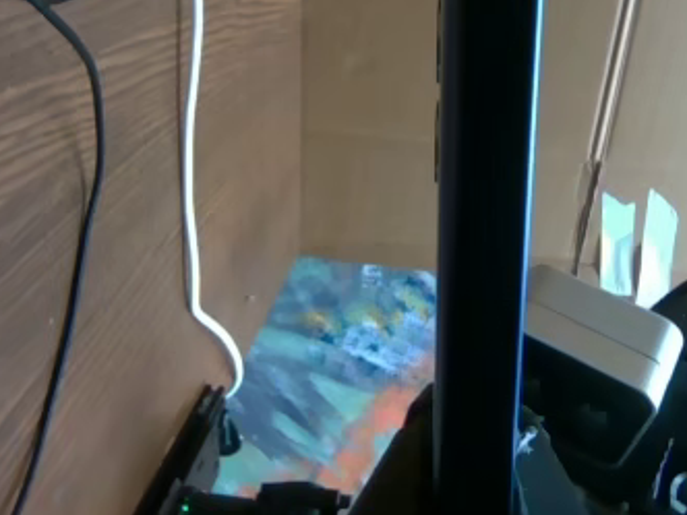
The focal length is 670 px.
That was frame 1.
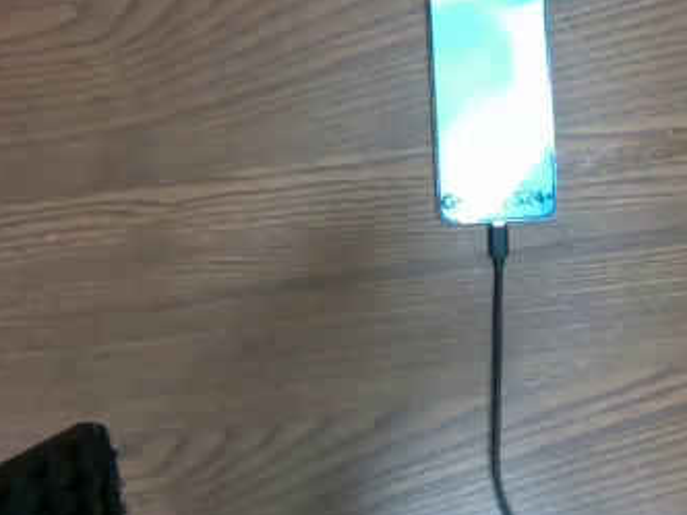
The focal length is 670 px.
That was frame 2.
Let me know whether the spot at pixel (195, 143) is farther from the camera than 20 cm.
Yes
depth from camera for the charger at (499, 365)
42.9 cm
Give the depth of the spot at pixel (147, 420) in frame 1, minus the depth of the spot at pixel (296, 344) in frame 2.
14.9 cm
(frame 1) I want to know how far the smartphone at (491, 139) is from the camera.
6.3 cm
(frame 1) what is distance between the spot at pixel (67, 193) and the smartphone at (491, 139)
40.6 cm
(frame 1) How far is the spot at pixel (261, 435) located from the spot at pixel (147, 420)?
76.0 cm
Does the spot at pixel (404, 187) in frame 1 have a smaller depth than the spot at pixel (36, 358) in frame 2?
No
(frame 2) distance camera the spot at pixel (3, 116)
45.6 cm
